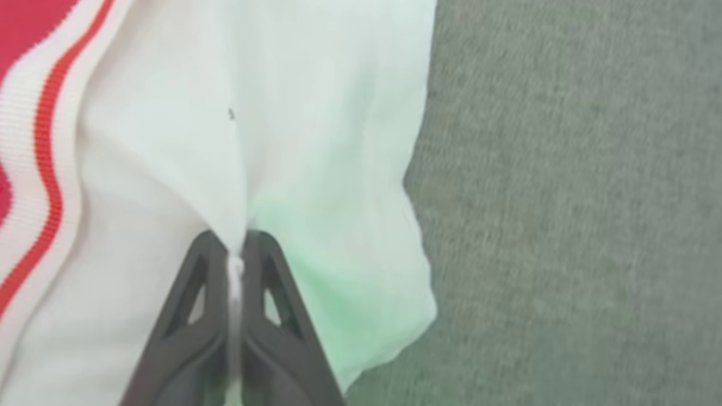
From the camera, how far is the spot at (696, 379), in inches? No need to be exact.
6in
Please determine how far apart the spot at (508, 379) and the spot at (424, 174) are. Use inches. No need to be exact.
2in
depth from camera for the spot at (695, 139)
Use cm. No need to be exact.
18cm
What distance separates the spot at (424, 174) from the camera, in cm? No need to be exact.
16cm
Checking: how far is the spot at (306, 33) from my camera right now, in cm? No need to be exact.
14cm
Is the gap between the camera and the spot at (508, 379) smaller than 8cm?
No
